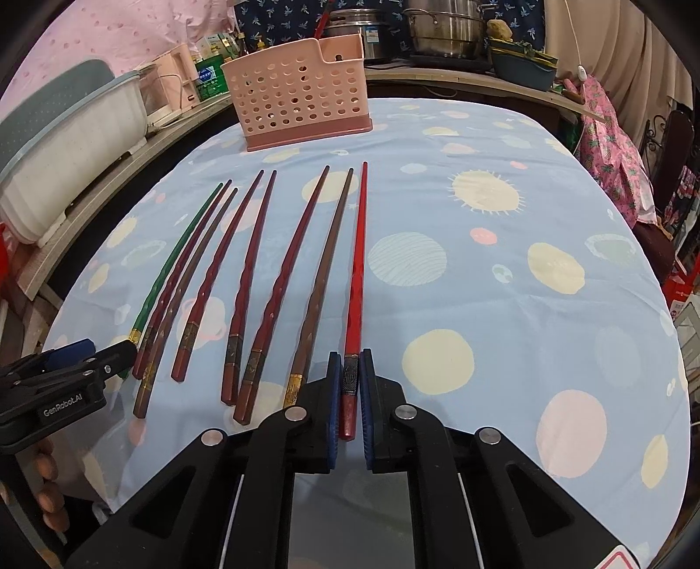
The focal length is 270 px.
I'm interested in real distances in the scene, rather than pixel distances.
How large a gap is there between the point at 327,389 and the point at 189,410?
0.095 meters

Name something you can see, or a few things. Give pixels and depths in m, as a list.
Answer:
- chopsticks (279,279): 0.168 m
- basket (302,93): 0.270 m

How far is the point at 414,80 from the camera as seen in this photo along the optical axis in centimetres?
56.9

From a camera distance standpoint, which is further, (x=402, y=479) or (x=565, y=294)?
(x=565, y=294)

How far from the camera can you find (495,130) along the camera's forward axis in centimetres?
29.2

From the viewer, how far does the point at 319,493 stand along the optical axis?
0.304 ft

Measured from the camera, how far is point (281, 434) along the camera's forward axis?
63mm

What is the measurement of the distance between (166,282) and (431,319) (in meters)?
0.206

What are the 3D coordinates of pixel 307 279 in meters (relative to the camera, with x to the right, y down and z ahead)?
(-0.027, -0.009, 0.166)

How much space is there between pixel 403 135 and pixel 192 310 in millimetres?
299

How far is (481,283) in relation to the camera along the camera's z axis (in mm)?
146

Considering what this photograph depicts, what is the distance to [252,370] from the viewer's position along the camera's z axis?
131 mm

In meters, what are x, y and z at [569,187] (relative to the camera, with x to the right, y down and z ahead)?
(0.226, -0.111, 0.197)

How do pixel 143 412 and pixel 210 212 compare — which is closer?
pixel 143 412

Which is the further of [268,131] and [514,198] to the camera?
[268,131]

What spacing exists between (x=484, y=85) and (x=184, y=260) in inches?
30.96

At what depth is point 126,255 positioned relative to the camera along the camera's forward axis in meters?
0.235

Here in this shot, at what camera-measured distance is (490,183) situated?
206 millimetres
